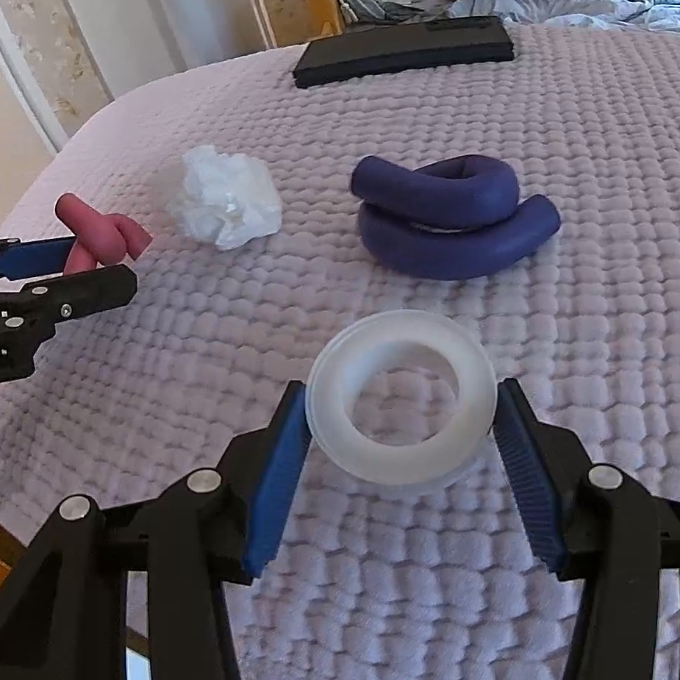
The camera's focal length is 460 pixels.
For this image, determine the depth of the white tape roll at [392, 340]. About 13.2 cm.
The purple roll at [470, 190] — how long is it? About 6.7 cm.
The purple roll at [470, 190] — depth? About 17.1 cm.
